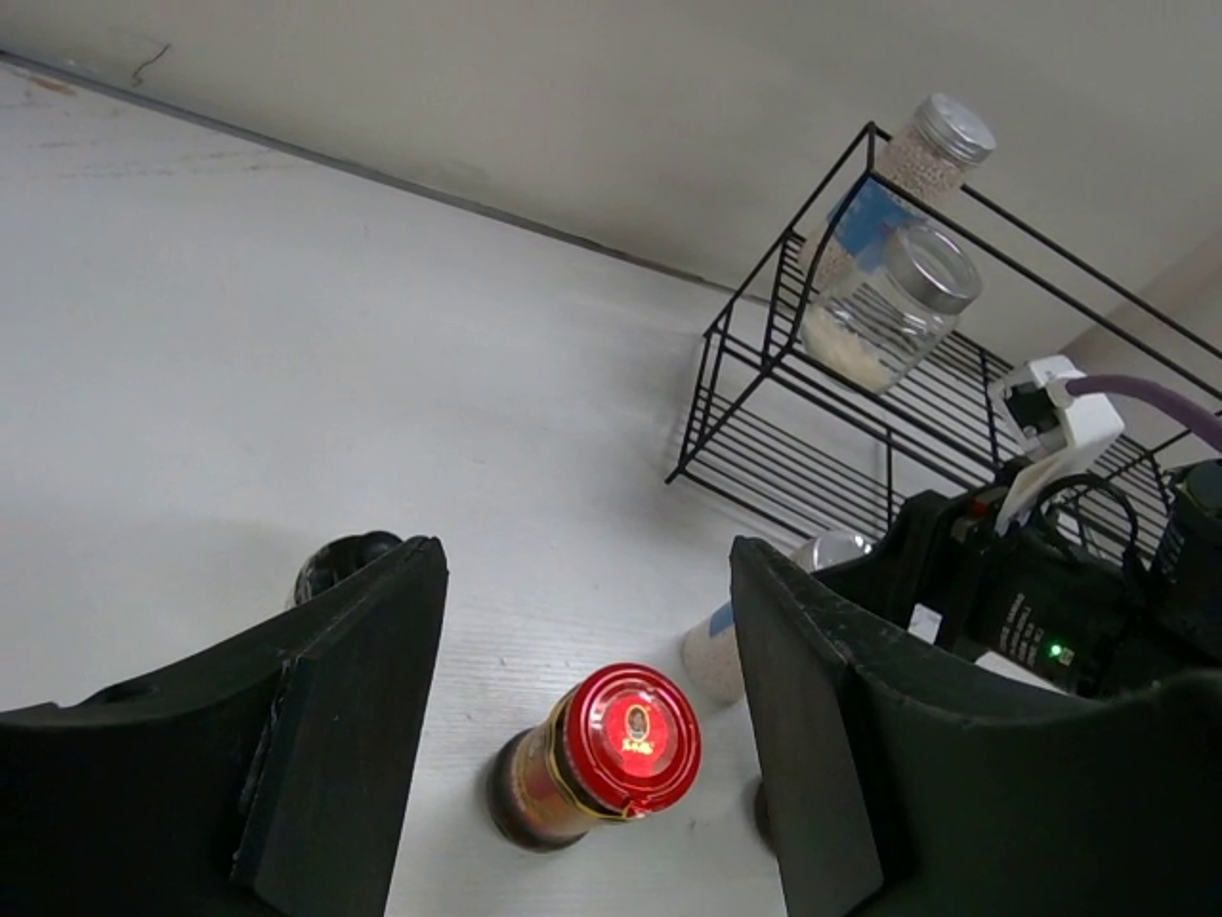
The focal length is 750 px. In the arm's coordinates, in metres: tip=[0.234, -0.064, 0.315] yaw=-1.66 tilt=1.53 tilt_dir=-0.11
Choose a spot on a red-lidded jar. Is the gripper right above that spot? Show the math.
Red-lidded jar: pixel (613, 759)
Where the gripper would land: (354, 834)
Error right in the picture ≈ 0.085 m
Error up in the picture ≈ 0.015 m
Picture right, in the arm's axes = (cos(yaw), sin(yaw)) = (cos(-1.66), sin(-1.66)) = (-0.089, -0.996)
Picture up, in the arm's axes = (-sin(yaw), cos(yaw)) = (0.996, -0.089)
Move = error right × picture right + error up × picture up = 0.085 × (-0.089, -0.996) + 0.015 × (0.996, -0.089) = (0.007, -0.086) m
New position = tip + move = (0.234, -0.064) + (0.007, -0.086) = (0.241, -0.150) m
Length of the move = √(0.007² + (-0.086)²) = 0.086 m
Lined up (within 0.02 m)? 0.086 ≥ 0.02, so no
